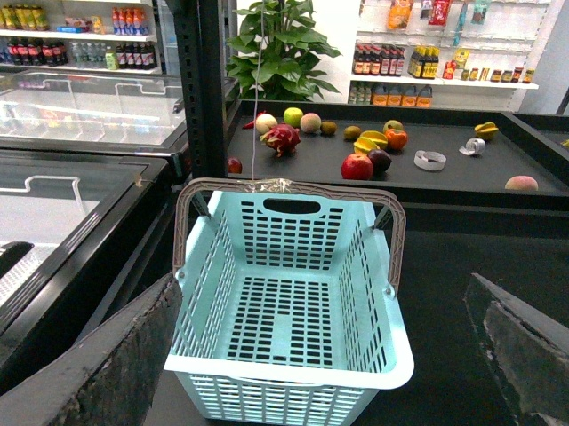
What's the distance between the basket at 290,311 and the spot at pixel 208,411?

It comes to 0.245 m.

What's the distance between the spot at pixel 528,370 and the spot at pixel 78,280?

It comes to 0.570 m.

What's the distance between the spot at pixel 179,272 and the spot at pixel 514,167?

It comes to 1.288 m.

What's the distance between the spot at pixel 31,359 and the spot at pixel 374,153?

It comes to 1.024 m.

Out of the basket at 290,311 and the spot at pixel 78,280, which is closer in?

It looks like the spot at pixel 78,280 is nearer.

